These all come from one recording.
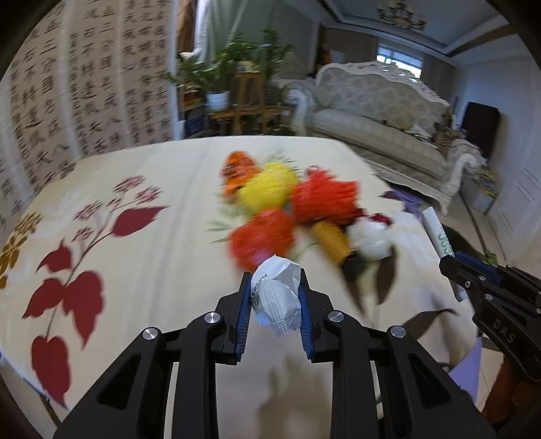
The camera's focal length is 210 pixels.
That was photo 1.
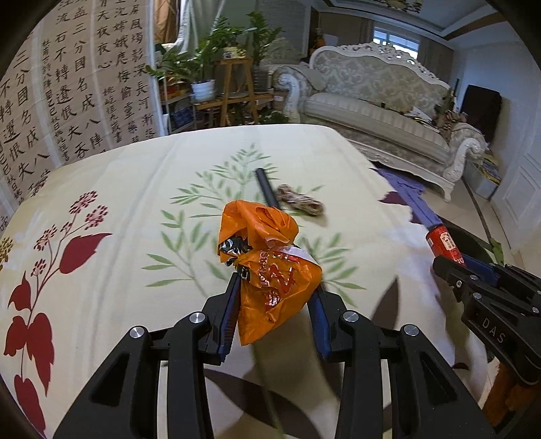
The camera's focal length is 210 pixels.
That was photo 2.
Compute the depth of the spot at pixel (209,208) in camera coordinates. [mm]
Approximately 207 millimeters.
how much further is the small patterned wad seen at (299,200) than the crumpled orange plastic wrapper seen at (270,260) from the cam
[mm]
Approximately 107 millimeters.
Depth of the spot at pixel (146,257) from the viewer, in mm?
Approximately 160 millimeters.
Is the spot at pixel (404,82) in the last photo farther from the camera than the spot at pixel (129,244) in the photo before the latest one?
Yes.
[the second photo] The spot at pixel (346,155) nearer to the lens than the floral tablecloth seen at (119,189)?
No.
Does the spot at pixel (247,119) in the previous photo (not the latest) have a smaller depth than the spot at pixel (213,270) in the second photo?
No.
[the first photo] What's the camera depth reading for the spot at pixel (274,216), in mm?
Approximately 195 millimeters.
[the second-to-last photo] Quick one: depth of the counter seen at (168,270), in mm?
Approximately 176 millimeters.
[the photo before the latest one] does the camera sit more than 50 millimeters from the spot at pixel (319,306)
Yes.
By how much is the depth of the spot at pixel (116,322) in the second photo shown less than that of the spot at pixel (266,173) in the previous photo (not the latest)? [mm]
116 millimeters.
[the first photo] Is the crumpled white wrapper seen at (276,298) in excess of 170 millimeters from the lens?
No.
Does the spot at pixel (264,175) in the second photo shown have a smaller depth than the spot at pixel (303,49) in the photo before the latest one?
Yes.
